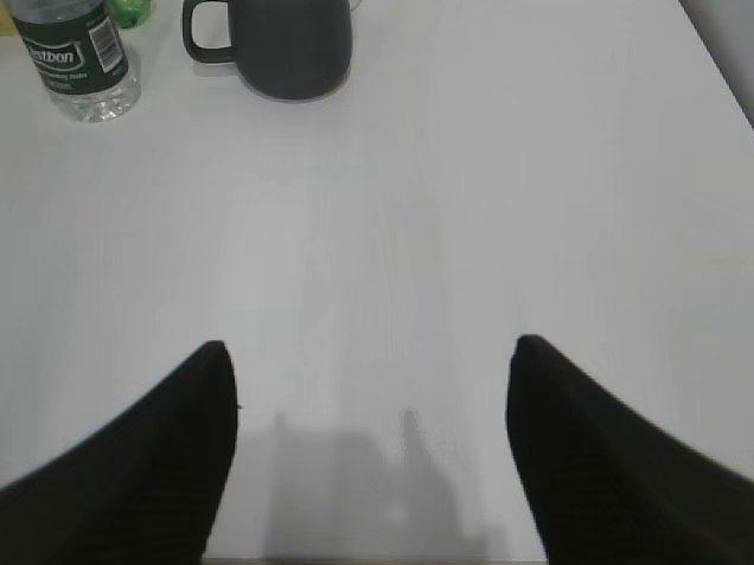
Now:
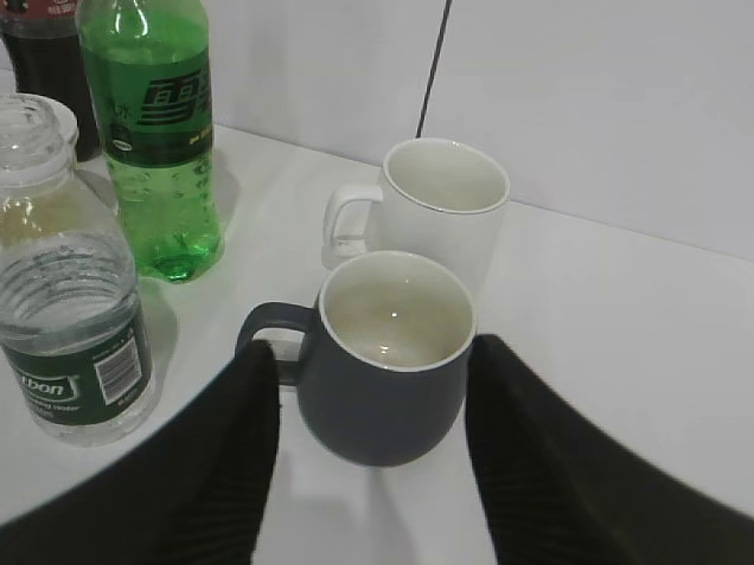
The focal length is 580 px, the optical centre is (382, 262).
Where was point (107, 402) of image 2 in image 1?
[104, 70]
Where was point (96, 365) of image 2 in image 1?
[90, 32]
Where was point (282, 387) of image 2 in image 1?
[227, 75]
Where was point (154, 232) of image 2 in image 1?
out of view
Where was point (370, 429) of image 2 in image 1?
[289, 59]
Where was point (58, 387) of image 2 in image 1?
[69, 54]
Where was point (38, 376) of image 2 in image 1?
[49, 45]
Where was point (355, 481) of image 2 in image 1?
[292, 112]
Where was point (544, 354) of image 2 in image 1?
[418, 29]
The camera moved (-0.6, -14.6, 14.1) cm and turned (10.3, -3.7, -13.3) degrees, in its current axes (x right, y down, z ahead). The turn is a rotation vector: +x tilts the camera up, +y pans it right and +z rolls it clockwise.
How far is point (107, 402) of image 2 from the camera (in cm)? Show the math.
Same point in image 1: (104, 70)
Lens distortion: small
Corrected for the turn = (104, 70) rotated by (-10.3, 3.7, 13.3) degrees = (196, 133)
Disparity in y = 133 − 402 = -269 px
Pixels from centre = 133 − 262 = -129 px
Depth = (focal length × move down − pixels from centre × move ahead) / disparity = (580 × (-14.6) − (-129) × 14.1) / (-269) = (-8468 − (-1818.9)) / (-269) = -6649.1 / (-269) = 24.7 cm
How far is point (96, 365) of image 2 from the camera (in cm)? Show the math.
Same point in image 1: (90, 32)
Lens distortion: small
Corrected for the turn = (90, 32) rotated by (-10.3, 3.7, 13.3) degrees = (194, 99)
Disparity in y = 99 − 365 = -266 px
Pixels from centre = 99 − 262 = -163 px
Depth = (focal length × move down − pixels from centre × move ahead) / disparity = (580 × (-14.6) − (-163) × 14.1) / (-266) = (-8468 − (-2298.3)) / (-266) = -6169.7 / (-266) = 23.2 cm
